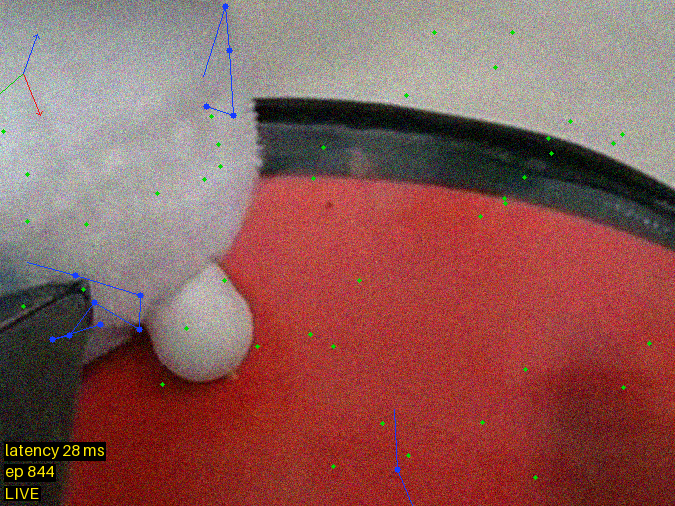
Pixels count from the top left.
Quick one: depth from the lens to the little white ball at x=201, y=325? Its depth is about 12.7 centimetres.
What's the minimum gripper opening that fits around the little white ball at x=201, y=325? Close to 1.4 centimetres.
